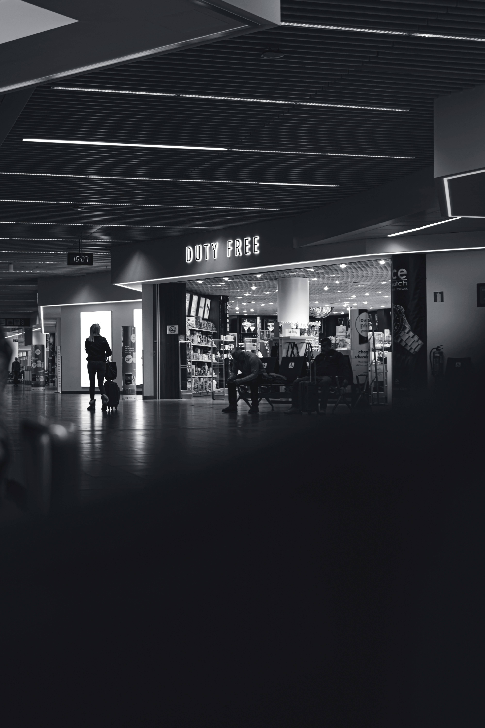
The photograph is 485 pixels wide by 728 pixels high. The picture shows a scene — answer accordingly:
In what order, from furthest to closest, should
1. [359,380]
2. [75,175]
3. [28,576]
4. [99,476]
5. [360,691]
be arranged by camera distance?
[359,380], [75,175], [99,476], [28,576], [360,691]

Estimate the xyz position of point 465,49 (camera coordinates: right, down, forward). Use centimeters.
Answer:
(217, -306, 714)

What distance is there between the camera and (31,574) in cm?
271

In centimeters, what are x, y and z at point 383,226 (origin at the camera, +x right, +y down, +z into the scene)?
(254, -247, 1325)

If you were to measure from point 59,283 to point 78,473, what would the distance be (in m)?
24.0

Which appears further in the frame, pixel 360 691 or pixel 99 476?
pixel 99 476

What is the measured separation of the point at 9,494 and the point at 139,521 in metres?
1.28

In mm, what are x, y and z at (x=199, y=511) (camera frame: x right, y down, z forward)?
(-216, 744, 3691)

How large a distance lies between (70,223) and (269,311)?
1762 cm

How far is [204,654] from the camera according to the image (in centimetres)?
189

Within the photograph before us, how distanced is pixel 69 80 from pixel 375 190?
677cm

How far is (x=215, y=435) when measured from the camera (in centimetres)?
819

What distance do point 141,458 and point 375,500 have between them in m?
4.43

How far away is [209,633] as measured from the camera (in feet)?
6.66

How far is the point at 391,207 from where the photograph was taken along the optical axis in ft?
41.3

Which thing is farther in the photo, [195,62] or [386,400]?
[386,400]

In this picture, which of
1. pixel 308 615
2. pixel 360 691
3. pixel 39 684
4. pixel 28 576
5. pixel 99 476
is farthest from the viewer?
pixel 99 476

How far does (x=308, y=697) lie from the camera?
154 cm

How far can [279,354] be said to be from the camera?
18828 millimetres

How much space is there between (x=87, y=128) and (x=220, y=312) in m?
14.1

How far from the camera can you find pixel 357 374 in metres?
14.0

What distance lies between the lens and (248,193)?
13250 millimetres

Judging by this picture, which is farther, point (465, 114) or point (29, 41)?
point (465, 114)
